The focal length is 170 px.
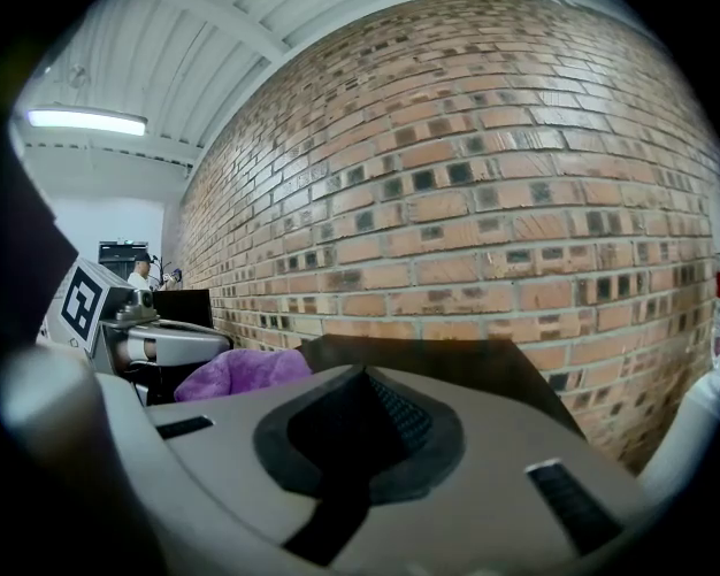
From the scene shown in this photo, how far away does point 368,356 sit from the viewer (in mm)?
287

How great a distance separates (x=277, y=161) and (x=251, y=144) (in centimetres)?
34.1

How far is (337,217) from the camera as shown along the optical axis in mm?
403

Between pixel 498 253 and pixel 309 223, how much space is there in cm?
44.3

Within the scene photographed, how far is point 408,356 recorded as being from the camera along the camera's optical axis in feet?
0.889

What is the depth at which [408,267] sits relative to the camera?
334mm

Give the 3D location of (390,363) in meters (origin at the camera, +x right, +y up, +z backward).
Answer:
(0.045, -0.114, -0.247)

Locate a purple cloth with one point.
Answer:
[239,371]

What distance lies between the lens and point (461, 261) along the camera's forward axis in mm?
287

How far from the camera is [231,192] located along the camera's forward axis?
0.687 metres

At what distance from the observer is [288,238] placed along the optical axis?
491 millimetres

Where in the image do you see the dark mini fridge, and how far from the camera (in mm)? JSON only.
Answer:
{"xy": [482, 365], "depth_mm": 203}

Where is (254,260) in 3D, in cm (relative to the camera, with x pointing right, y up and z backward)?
(-39.8, 10.2, -59.2)

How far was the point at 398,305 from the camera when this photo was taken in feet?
1.154

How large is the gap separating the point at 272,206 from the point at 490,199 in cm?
61.8

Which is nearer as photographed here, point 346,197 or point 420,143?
point 420,143

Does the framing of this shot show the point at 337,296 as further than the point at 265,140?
No

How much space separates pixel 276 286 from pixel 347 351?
13.96 inches

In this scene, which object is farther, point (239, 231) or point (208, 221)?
point (208, 221)
